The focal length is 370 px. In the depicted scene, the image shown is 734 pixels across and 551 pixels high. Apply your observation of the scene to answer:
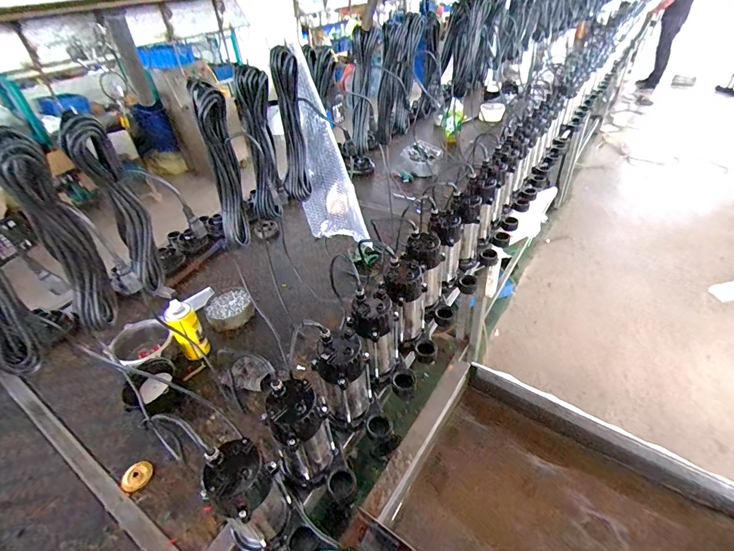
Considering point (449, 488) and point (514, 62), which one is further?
point (514, 62)

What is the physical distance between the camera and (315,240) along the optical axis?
4.562 ft

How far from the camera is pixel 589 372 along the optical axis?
70.63 inches

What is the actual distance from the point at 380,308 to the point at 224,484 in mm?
409

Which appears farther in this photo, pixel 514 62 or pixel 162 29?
pixel 514 62

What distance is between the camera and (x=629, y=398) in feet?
5.462

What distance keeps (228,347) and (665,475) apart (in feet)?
3.477

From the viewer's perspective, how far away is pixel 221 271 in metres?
1.312

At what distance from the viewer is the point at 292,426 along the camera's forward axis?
0.605m

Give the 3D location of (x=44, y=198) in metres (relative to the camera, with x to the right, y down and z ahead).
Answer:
(-0.510, -0.121, 0.586)

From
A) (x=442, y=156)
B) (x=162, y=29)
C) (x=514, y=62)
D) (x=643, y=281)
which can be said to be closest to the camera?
(x=162, y=29)

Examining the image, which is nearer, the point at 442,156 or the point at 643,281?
the point at 442,156

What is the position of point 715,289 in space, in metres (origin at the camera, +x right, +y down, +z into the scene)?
(1.945, 0.076, 2.069)

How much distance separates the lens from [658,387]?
1713mm

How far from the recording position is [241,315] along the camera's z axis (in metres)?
1.074

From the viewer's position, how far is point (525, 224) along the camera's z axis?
217.0cm

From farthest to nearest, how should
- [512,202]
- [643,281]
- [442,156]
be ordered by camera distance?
1. [643,281]
2. [442,156]
3. [512,202]

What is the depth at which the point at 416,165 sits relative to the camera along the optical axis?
177.8 centimetres

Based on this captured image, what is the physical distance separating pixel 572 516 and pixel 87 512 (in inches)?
37.48

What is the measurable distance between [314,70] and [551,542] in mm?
1158

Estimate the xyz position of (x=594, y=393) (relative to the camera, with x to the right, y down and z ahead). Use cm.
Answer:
(103.0, 53.3, 168.3)

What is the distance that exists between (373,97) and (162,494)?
3.845ft

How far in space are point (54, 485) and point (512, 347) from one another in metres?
1.817
